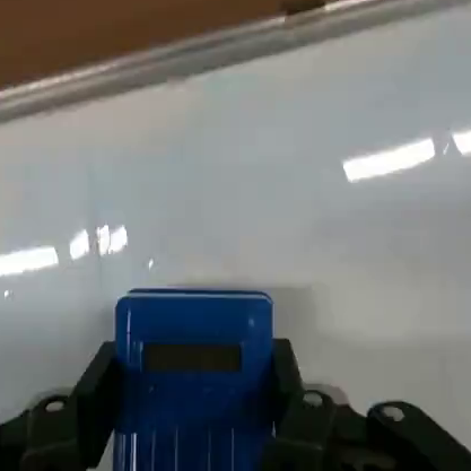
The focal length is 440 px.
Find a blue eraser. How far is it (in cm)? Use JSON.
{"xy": [193, 363], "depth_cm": 12.8}
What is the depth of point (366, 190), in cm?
17.8
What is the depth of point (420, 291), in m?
0.172
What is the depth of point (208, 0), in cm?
20.6
